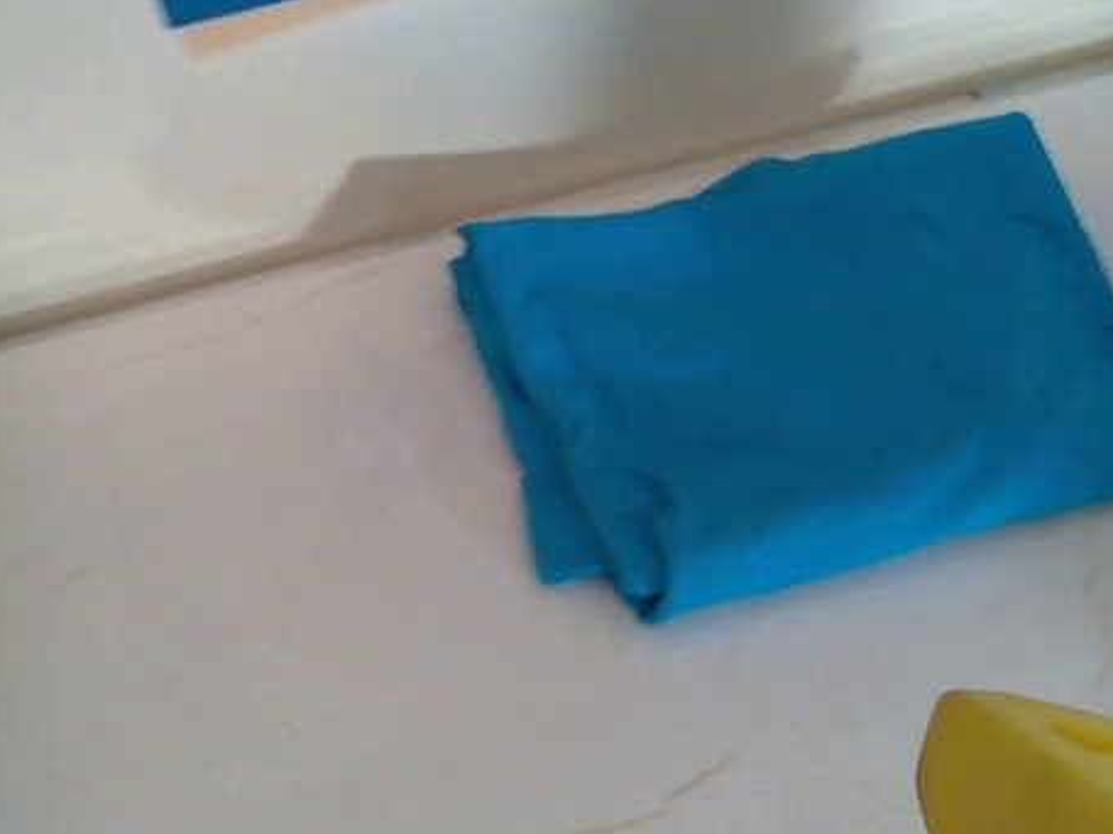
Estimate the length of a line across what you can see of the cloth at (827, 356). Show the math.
True span: about 26.5 cm
Opposite edges: (509, 436), (1109, 286)
Span in pixels = sqrt((1109 - 509)^2 + (436 - 286)^2) = 618 px
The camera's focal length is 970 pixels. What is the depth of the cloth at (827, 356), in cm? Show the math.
Depth = focal length * true span / span in pixels = 970 * 26.5 / 618 = 41.6 cm
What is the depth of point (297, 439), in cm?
42.8
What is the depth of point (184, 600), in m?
0.39
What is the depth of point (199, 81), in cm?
42.7
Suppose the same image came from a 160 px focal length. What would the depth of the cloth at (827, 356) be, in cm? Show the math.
Depth = focal length * true span / span in pixels = 160 * 26.5 / 618 = 6.9 cm
